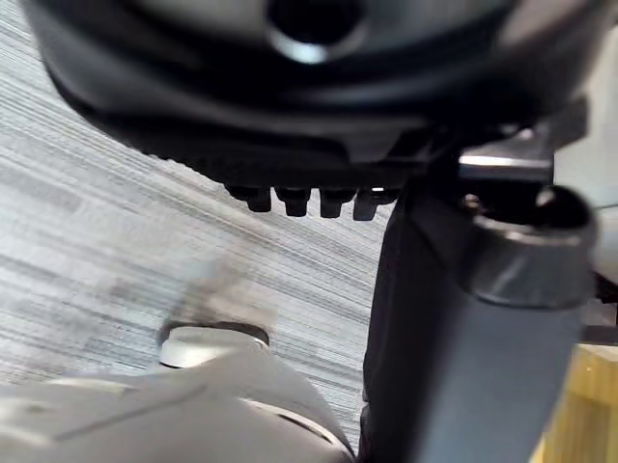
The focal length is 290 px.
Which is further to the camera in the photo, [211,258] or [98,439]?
[211,258]

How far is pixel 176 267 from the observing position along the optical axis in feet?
1.645

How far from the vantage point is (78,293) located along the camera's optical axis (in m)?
0.451

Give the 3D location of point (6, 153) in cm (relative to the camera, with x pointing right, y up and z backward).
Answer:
(-47.5, 14.0, -42.4)

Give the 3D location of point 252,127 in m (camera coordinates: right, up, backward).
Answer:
(-0.012, 0.021, -0.051)

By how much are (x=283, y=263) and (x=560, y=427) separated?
524mm

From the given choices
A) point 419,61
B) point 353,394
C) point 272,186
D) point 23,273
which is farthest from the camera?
point 353,394

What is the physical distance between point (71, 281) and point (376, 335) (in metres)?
0.560

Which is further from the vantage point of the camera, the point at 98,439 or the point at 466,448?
the point at 98,439

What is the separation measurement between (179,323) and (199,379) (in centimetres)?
39.5

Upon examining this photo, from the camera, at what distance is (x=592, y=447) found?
0.431 metres

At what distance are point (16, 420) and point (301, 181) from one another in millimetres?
123

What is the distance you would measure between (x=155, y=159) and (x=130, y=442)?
52.1 cm

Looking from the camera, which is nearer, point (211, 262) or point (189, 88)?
point (189, 88)

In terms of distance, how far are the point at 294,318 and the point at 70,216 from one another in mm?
412

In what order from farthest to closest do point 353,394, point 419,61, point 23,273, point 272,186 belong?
point 353,394
point 23,273
point 272,186
point 419,61

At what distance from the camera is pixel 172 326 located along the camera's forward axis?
493 mm

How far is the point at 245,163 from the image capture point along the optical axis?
0.201 ft

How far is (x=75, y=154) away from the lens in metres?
0.458

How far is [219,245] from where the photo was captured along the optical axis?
53.1 centimetres

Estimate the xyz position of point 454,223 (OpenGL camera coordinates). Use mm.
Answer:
(20, 3, -43)

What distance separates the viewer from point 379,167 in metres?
0.058

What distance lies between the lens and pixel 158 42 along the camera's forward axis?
4.0 centimetres
